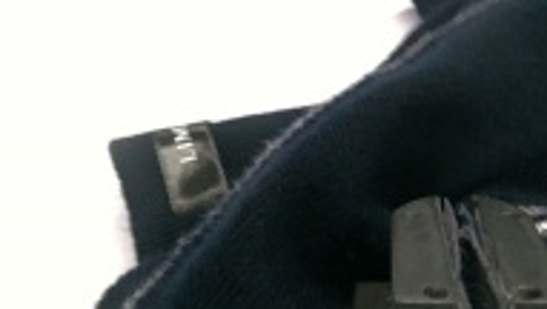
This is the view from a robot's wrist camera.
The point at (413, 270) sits 8 cm from the camera.
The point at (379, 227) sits 12 cm from the camera.
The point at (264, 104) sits 23 cm from the camera.
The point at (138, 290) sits 14 cm from the camera.
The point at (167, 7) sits 27 cm from the camera.
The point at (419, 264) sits 9 cm from the camera.
